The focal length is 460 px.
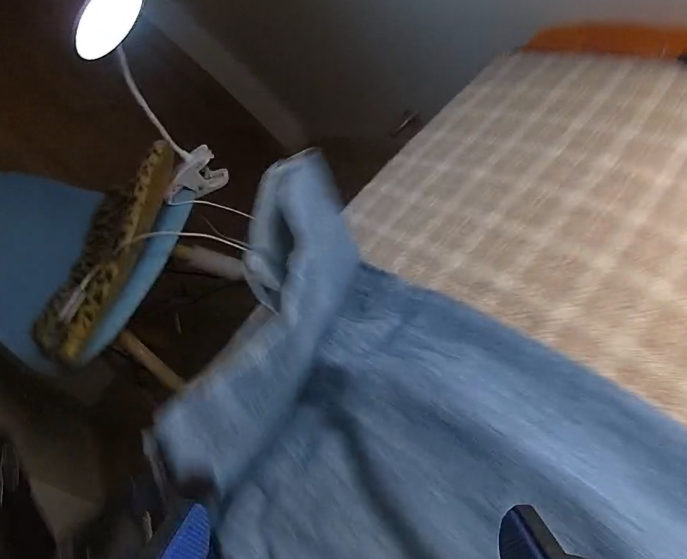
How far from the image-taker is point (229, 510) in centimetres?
28.2

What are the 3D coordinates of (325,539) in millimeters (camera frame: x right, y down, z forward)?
(-10, 139, 223)

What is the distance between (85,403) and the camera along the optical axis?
143.7 cm

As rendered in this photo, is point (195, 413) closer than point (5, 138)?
Yes

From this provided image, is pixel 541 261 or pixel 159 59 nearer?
pixel 541 261

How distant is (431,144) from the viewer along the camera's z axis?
43.4 centimetres

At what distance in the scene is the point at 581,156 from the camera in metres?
0.30

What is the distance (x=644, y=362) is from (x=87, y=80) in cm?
139.2

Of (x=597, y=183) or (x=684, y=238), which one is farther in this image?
(x=597, y=183)

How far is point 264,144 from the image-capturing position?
141.1 cm

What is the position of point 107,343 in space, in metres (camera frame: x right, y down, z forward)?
(-0.333, 0.078, 0.593)

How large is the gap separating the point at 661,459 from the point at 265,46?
3.701 ft

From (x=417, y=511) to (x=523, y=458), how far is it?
0.190 feet

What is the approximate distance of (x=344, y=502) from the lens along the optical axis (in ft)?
0.76

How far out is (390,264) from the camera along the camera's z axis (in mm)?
350

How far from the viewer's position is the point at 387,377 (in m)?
0.27

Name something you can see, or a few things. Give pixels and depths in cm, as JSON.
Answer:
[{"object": "checked bed", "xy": [685, 198], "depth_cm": 22.1}, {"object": "blue chair", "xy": [45, 258], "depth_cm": 80.7}, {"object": "clip lamp", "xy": [109, 17], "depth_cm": 39.3}]

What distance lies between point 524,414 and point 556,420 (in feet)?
0.06
